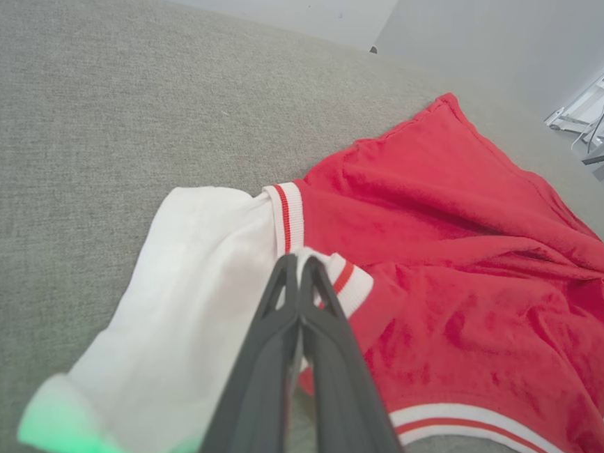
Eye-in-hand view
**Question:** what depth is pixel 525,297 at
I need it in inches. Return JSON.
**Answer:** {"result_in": 8.8}

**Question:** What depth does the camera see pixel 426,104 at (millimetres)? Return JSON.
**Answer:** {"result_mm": 343}

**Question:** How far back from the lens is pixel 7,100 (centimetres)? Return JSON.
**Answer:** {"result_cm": 16.2}

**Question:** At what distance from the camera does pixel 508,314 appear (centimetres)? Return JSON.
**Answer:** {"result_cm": 21.2}

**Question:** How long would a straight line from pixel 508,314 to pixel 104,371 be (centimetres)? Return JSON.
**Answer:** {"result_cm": 21.5}

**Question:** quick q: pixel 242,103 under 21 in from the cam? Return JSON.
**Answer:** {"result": true}

